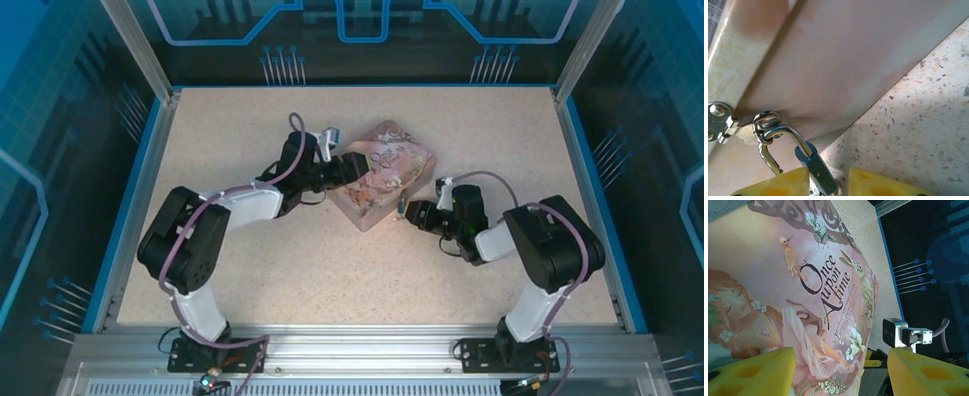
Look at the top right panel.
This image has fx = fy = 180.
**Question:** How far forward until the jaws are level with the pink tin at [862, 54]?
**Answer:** Approximately 1.2 cm

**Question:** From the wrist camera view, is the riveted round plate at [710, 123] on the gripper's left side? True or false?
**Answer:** True

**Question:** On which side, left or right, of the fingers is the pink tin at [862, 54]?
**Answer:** Right

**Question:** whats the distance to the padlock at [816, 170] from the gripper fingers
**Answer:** Approximately 0.7 cm

